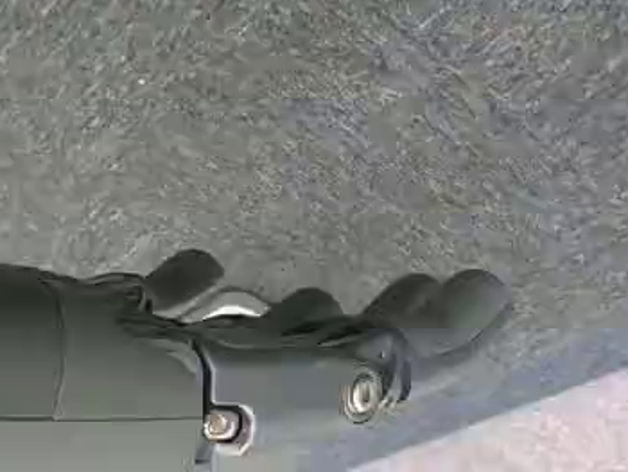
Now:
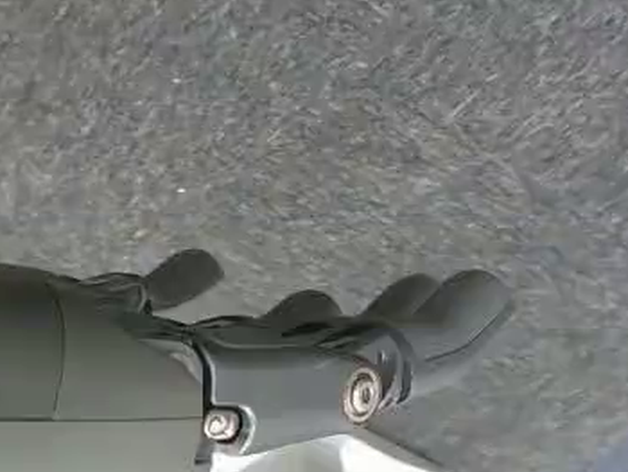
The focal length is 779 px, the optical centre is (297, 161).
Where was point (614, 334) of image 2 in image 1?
[555, 255]
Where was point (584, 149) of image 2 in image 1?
[549, 72]
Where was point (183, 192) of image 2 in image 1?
[143, 84]
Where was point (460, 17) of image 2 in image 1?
out of view
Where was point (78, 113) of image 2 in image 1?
out of view
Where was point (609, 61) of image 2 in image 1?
out of view
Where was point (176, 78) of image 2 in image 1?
out of view
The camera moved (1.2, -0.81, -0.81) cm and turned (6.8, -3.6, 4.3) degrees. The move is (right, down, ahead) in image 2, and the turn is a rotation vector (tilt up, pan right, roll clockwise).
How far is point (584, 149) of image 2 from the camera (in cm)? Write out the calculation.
Same point in image 1: (549, 72)
Lens distortion: small
Without the rotation = (549, 72) rotated by (-6.8, 3.6, -4.3) degrees = (598, 143)
Disparity in x = 598 - 584 = 14 px
Pixels from centre = 598 - 297 = 301 px
Depth = (focal length * move right - pixels from centre * move ahead) / disparity = (779 * 1.2 - 301 * (-0.81)) / 14 = (934.8 - (-243.81)) / 14 = 1178.61 / 14 = 84.2 cm
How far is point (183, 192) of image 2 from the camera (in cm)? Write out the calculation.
Same point in image 1: (143, 84)
Lens distortion: small
Without the rotation = (143, 84) rotated by (-6.8, 3.6, -4.3) degrees = (192, 187)
Disparity in x = 192 - 183 = 9 px, too small to triangulate
Estimated depth: about 93.8 cm
